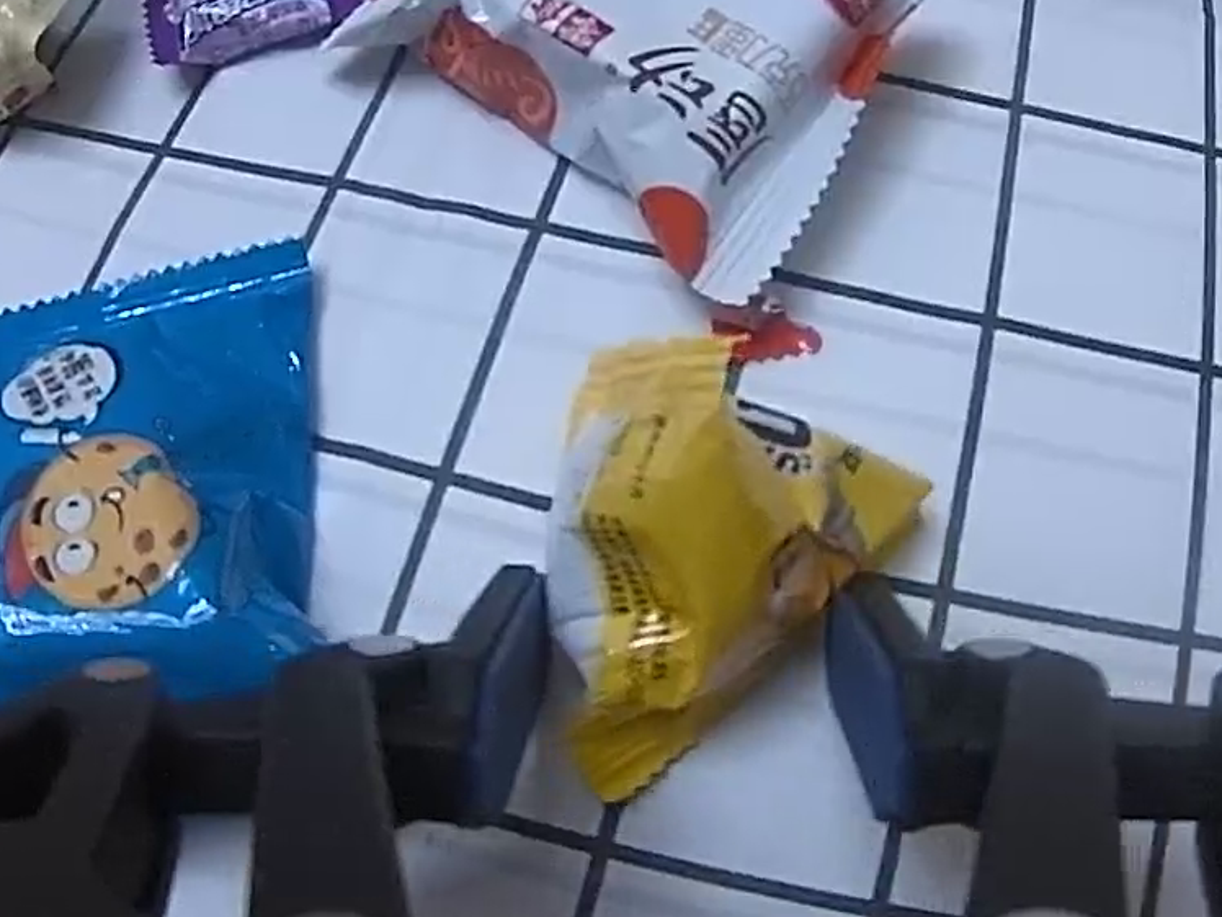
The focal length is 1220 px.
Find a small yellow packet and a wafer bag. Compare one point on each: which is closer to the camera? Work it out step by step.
Small yellow packet: at (721, 523), depth ~ 13.5 cm
Wafer bag: at (688, 49), depth ~ 18.9 cm
Comparison: 13.5 < 18.9
Answer: small yellow packet
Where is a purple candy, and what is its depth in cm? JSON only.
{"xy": [247, 0], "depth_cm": 21.9}
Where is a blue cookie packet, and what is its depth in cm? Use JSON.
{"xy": [133, 458], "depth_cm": 15.1}
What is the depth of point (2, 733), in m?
0.076
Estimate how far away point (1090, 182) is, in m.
0.210
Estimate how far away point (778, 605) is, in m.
0.136
